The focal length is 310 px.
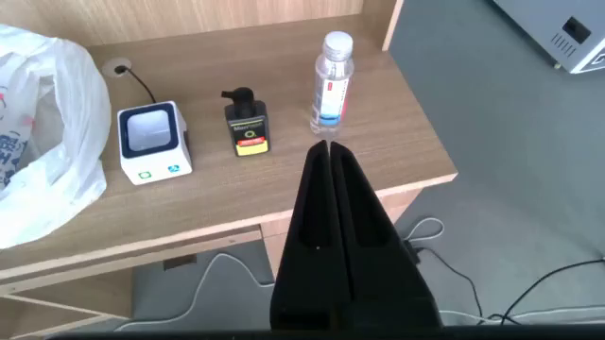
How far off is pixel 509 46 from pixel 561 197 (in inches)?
39.00

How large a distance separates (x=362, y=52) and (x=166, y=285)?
99.7 cm

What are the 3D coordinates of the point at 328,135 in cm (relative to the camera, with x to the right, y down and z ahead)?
(4.9, -6.2, 57.9)

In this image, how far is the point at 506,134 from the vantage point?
1537 mm

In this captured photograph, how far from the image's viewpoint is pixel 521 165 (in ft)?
4.766

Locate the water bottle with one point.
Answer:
(332, 82)

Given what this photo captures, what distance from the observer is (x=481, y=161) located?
4.769ft

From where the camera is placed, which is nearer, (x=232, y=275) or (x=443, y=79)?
(x=232, y=275)

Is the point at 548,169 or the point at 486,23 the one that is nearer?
the point at 548,169

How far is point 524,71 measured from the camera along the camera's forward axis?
1.757 metres

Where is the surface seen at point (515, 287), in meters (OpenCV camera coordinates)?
(0.833, 0.466, 1.188)

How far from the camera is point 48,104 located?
1.730 feet

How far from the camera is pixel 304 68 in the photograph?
26.68 inches

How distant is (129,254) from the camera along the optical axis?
538 mm

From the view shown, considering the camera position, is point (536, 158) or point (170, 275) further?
point (536, 158)

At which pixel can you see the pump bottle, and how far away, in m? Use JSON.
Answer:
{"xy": [245, 123], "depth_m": 0.476}

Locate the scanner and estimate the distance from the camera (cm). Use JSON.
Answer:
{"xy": [152, 142], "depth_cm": 50.5}

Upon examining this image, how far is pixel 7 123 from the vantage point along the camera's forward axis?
0.481m

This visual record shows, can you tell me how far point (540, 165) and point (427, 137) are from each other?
1.235 meters

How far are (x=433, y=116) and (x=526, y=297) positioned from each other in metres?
0.884
